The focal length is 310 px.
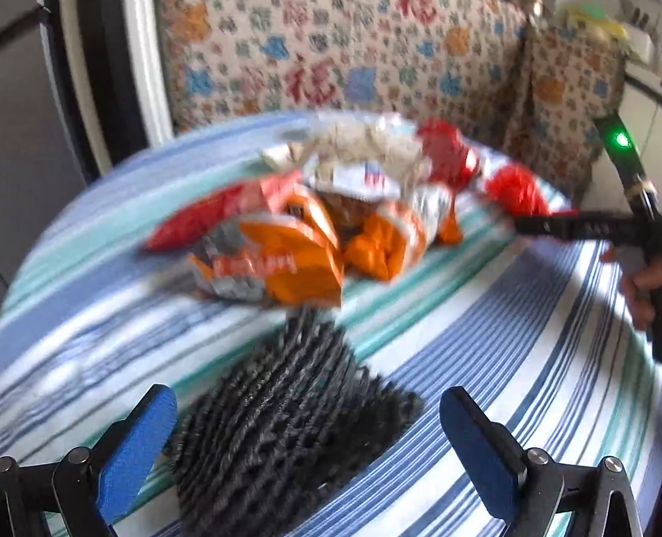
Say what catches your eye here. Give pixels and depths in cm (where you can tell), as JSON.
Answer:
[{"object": "striped round table", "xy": [512, 369], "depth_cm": 15.0}, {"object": "crushed red can", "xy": [447, 150], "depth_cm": 26.8}, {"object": "black foam net", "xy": [288, 430]}]

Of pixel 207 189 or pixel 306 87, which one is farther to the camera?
pixel 306 87

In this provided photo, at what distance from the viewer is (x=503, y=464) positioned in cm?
5.8

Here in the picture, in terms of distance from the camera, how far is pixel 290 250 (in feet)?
0.504

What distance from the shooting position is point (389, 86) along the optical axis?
0.596 metres

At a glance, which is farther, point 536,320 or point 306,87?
point 306,87

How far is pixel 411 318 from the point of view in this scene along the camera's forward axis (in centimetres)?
17.1

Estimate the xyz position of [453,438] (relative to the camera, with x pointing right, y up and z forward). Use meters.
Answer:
(0.042, -0.055, 0.087)

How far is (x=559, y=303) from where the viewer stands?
19.1cm

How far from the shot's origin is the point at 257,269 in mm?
156

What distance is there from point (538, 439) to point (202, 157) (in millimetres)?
379

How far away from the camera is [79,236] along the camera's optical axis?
202 mm

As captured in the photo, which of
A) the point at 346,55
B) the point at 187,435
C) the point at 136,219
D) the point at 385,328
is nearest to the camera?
the point at 187,435

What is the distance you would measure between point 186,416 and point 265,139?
32.2 cm

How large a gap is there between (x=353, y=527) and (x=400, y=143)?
240mm

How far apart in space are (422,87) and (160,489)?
0.792 m

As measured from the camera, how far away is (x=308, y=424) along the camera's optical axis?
11.1 centimetres

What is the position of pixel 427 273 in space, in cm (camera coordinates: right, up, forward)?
(6.4, -0.2, 19.9)
